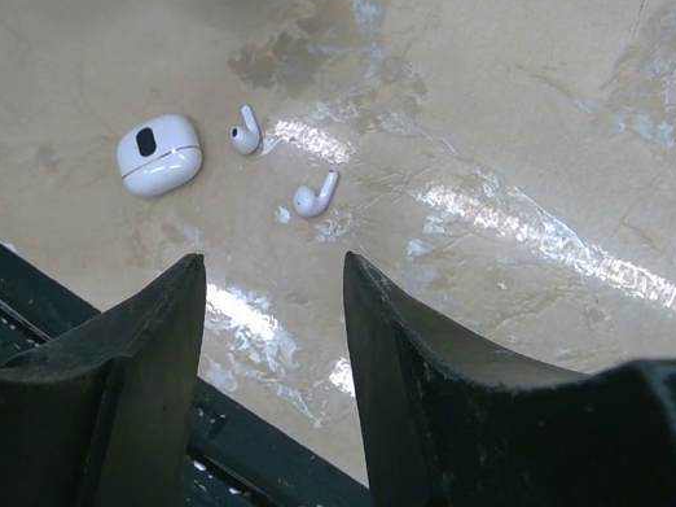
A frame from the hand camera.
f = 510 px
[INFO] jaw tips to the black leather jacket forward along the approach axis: no black leather jacket in view
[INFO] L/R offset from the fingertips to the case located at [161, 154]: 6.8 centimeters left
